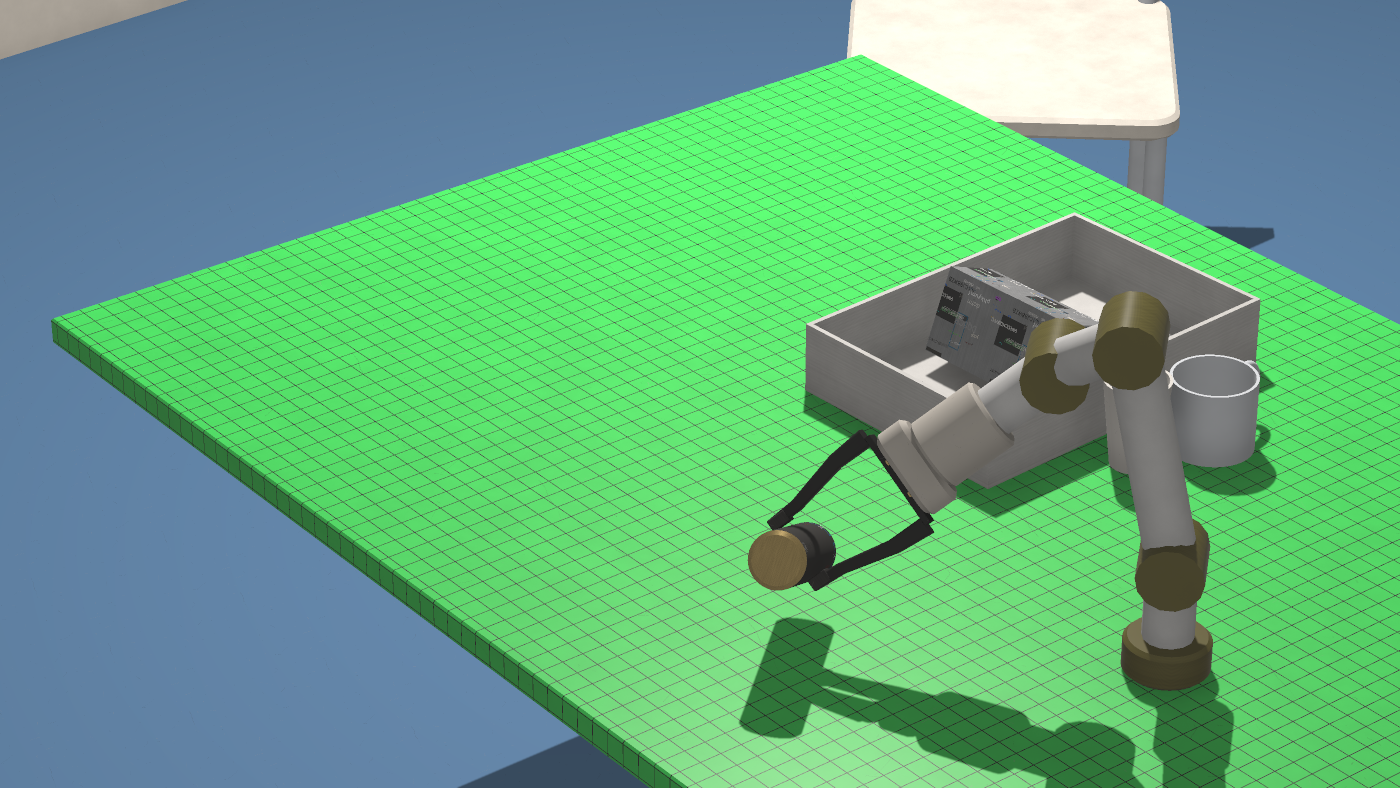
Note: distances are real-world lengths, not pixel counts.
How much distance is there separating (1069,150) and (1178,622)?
2711mm

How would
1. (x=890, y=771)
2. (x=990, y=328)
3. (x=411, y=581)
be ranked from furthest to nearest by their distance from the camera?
(x=990, y=328) > (x=411, y=581) > (x=890, y=771)

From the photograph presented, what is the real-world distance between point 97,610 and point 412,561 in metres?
1.361

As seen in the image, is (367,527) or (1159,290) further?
(1159,290)

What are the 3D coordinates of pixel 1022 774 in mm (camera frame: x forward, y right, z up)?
(3324, 274, -323)

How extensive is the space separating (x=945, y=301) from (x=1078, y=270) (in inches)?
9.89

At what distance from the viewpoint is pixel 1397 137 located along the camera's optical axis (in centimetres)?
610.3

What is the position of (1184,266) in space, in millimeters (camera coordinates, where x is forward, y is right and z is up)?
(3988, 494, 130)

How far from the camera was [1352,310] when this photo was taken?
4.064 meters

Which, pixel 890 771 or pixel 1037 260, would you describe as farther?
pixel 1037 260

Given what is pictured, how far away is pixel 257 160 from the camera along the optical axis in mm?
6035

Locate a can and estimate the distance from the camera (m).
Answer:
(791, 555), 3.413 m

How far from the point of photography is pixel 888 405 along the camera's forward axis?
382.0 cm

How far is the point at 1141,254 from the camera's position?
4.031 metres

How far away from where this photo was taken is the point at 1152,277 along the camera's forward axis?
4030mm

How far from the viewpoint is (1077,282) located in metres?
4.114

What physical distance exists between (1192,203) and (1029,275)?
187.3cm

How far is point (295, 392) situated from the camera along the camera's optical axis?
12.837ft
